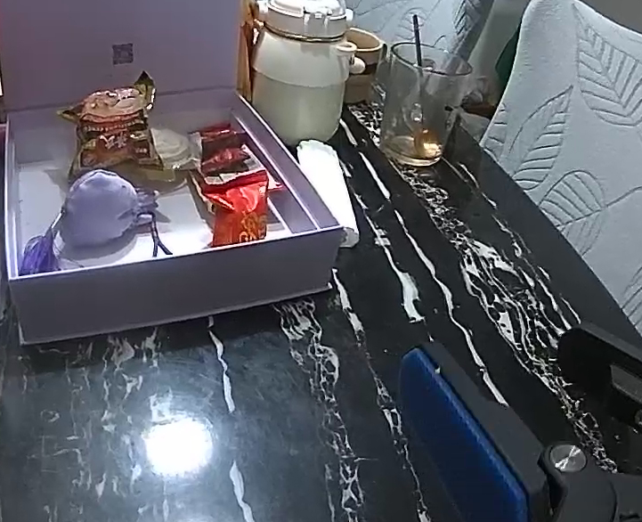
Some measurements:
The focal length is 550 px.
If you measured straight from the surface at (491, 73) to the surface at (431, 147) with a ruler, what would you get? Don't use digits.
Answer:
one thousand nine hundred sixty-two millimetres
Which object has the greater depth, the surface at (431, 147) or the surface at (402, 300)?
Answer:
the surface at (431, 147)
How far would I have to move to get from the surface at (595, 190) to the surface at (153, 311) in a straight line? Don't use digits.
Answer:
four hundred seventy-three millimetres
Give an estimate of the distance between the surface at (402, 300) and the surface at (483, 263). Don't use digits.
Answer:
ninety-eight millimetres
